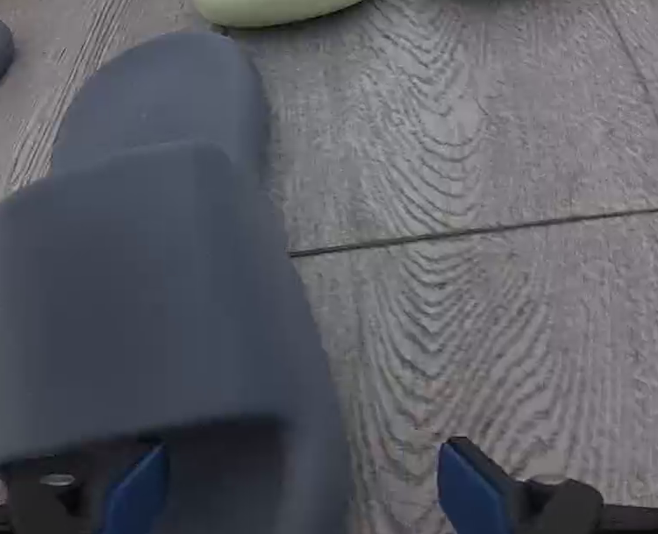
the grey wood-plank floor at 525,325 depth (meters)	0.20
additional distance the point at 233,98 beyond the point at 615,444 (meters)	0.09
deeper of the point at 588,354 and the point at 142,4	point at 142,4
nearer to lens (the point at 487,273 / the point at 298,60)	point at 487,273
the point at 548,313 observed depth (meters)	0.20
